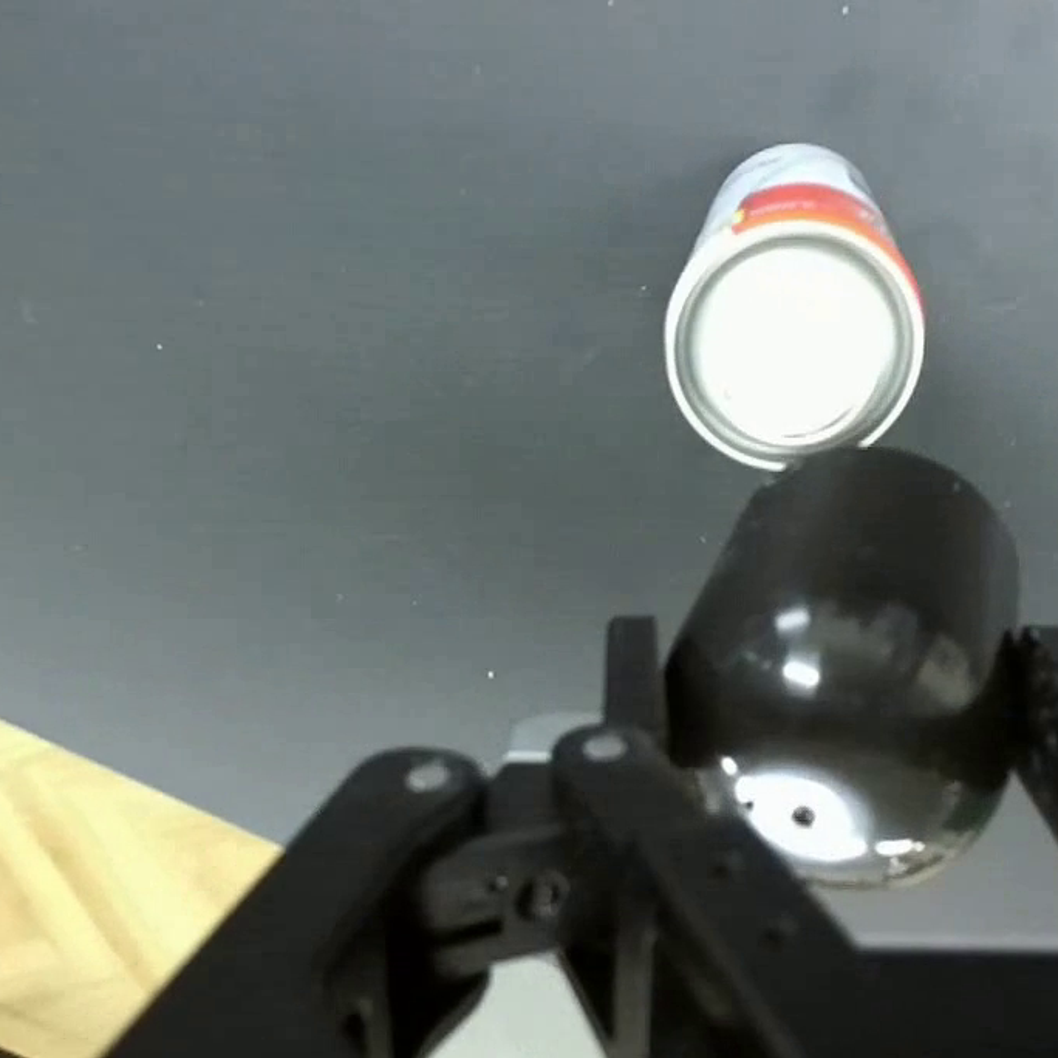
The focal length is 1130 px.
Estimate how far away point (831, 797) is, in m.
0.15
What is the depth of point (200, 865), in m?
1.60
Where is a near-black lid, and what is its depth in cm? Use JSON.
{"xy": [857, 534], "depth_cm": 16.1}
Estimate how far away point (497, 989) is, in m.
0.53
